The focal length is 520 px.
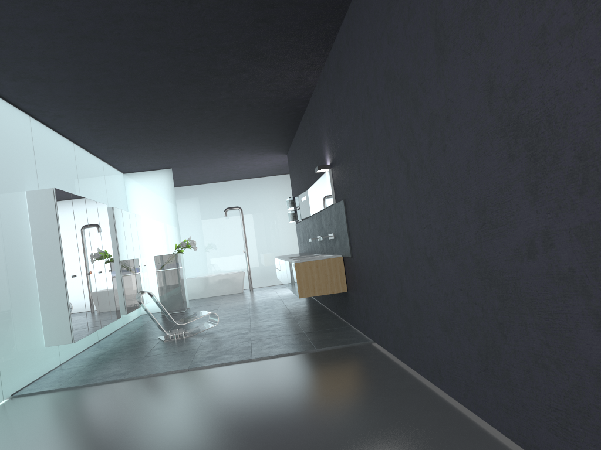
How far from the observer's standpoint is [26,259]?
7.07m

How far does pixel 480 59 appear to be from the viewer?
288 cm

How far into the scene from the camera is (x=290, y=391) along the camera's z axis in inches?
192

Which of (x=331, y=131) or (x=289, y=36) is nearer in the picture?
(x=289, y=36)

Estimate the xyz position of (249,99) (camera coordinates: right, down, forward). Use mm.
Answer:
(-831, -2245, 8514)

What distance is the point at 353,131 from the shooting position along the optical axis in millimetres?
6108

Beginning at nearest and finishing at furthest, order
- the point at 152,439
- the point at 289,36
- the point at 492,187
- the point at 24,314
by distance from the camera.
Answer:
1. the point at 492,187
2. the point at 152,439
3. the point at 289,36
4. the point at 24,314

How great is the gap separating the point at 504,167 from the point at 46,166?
7537 millimetres

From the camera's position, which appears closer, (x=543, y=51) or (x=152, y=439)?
(x=543, y=51)

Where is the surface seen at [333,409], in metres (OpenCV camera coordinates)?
(0.27, 1.39, 4.18)

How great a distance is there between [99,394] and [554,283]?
4.97 metres

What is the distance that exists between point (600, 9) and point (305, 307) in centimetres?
916

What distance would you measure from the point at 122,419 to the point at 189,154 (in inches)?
339

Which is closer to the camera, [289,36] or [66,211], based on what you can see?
[289,36]

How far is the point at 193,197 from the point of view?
698 inches

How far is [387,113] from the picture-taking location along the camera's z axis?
4.73 meters

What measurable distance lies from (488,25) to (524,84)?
1.56ft

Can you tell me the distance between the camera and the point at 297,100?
896cm

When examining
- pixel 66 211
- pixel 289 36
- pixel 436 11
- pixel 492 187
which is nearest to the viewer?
pixel 492 187

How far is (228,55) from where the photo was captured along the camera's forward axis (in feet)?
21.4

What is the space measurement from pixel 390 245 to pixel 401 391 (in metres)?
1.45

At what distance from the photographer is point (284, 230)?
1802 cm

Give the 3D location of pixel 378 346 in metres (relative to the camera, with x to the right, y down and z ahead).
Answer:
(0.94, 1.33, 6.28)
